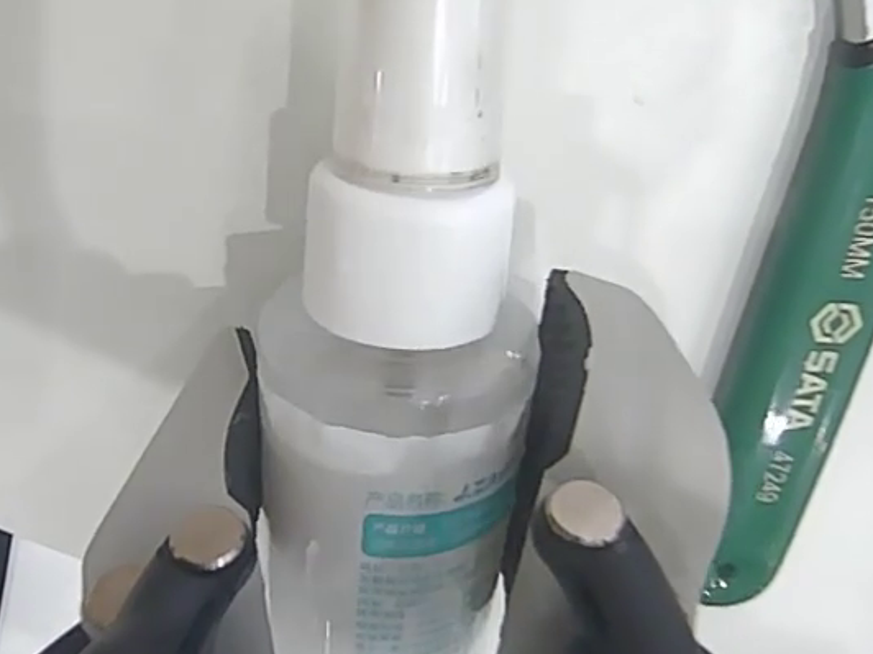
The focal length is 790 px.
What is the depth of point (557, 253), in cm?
12.7
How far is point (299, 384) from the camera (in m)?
0.092
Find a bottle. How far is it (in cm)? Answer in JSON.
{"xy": [399, 356], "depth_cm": 9.3}
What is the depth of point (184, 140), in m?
0.120
